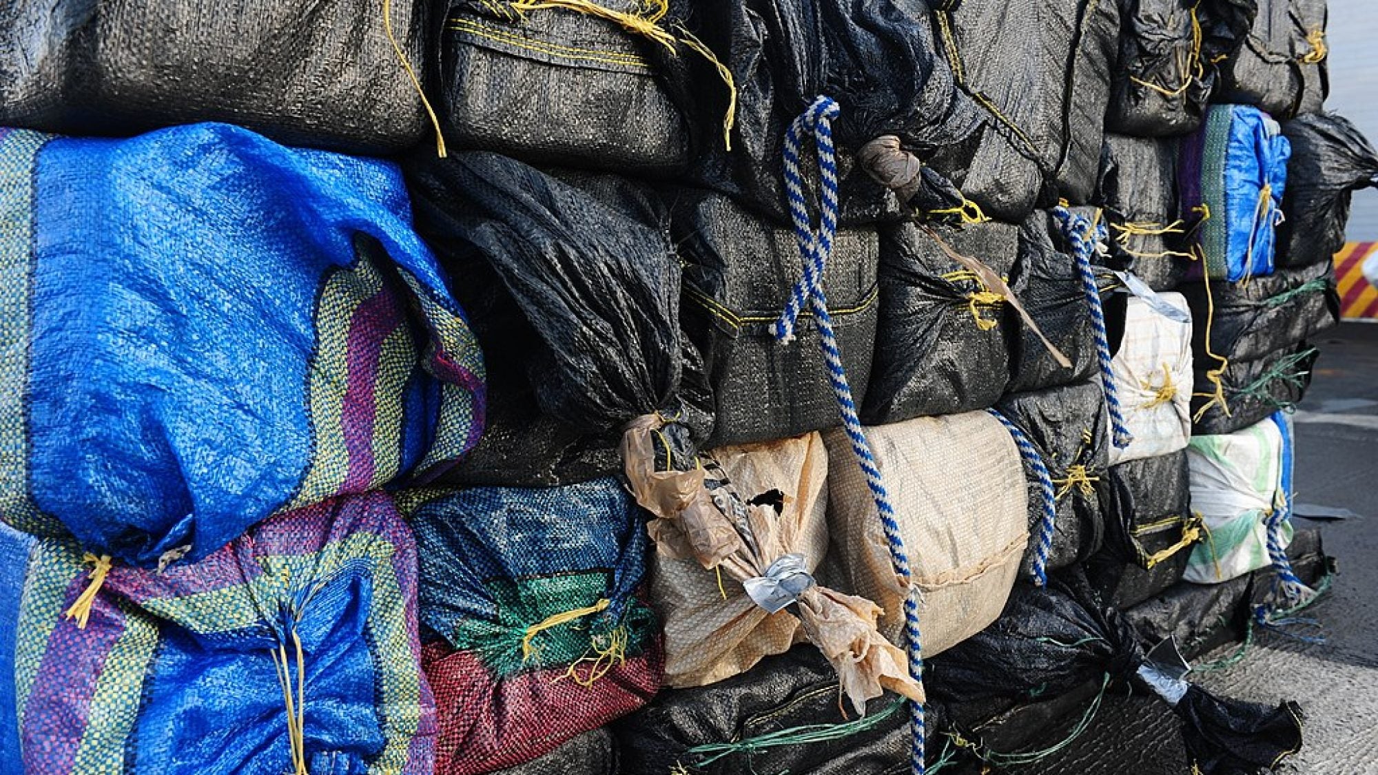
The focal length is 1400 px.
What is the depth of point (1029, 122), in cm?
231.0
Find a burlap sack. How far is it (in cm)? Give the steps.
Location: (934, 523)
Edge pixels: (926, 418), (937, 652)
Apparent size = sqrt((937 - 926)**2 + (652 - 418)**2) = 234 px
Real size ~ 36.4 cm
Depth = focal length * real size / apparent size = 1400 * 36.4 / 234 = 217.8 cm
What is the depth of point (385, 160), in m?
1.632
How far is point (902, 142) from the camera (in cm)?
189.0
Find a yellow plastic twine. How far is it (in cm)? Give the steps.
Location: (555, 623)
Edge pixels: (521, 644), (605, 597)
Apparent size = sqrt((605 - 521)**2 + (644 - 597)**2) = 96 px
Real size ~ 12.0 cm
Depth = focal length * real size / apparent size = 1400 * 12.0 / 96 = 175.0 cm
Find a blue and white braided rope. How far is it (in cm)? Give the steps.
Location: (1091, 291)
Edge pixels: (1066, 209), (1122, 448)
Apparent size = sqrt((1122 - 1066)**2 + (448 - 209)**2) = 245 px
Real size ~ 43.3 cm
Depth = focal length * real size / apparent size = 1400 * 43.3 / 245 = 247.4 cm
